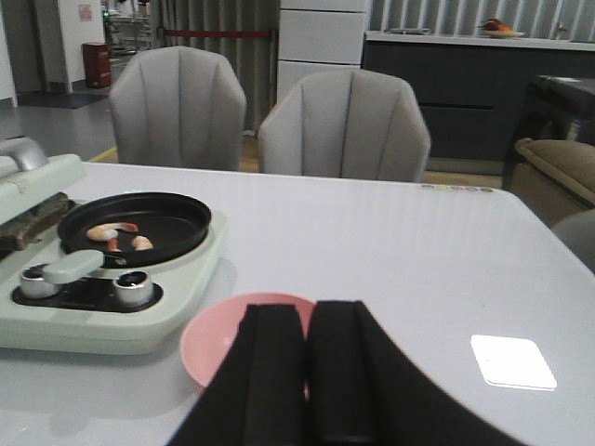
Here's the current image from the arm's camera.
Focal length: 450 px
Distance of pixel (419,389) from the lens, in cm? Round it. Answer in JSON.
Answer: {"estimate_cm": 8}
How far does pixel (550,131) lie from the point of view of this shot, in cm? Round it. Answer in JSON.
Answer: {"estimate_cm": 183}
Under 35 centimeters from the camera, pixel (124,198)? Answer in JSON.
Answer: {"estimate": false}
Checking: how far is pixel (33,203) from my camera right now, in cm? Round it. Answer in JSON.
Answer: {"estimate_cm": 48}
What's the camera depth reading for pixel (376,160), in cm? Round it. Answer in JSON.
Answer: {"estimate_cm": 132}
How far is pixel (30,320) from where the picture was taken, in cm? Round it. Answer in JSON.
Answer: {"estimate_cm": 38}
